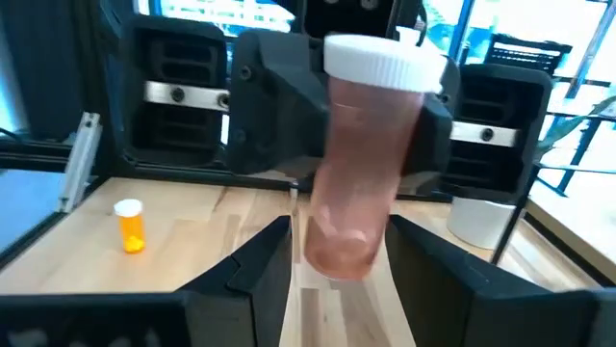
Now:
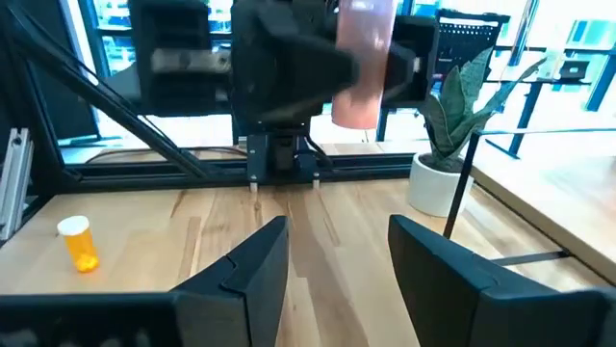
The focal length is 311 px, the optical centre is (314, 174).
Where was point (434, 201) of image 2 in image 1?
[478, 232]
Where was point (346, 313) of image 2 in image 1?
[377, 333]
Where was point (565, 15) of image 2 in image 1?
out of view
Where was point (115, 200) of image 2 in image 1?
[163, 189]
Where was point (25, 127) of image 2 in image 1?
[97, 113]
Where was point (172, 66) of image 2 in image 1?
moved
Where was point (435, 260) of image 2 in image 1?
on the gripper
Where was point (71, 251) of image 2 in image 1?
[123, 231]
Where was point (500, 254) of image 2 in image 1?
hidden
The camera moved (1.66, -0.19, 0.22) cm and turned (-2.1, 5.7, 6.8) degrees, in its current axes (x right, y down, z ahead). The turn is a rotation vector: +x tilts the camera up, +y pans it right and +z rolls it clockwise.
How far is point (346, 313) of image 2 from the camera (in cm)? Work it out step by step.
In image 1: (377, 333)
Lens distortion: small
Corrected for the turn = (377, 333) rotated by (2.1, -5.7, -6.8) degrees = (362, 310)
Parallax in x = 362 - 346 = 16 px
Pixels from centre = 362 - 314 = 48 px
Depth = (focal length · move right - pixels from centre · move ahead) / parallax = (311 · 1.66 - 48 · 0.22) / 16 = (516.26 - 10.56) / 16 = 505.7 / 16 = 31.6 cm
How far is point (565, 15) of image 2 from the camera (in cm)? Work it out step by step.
In image 1: out of view, so can't triangulate
Estimated depth ≈ 319.2 cm
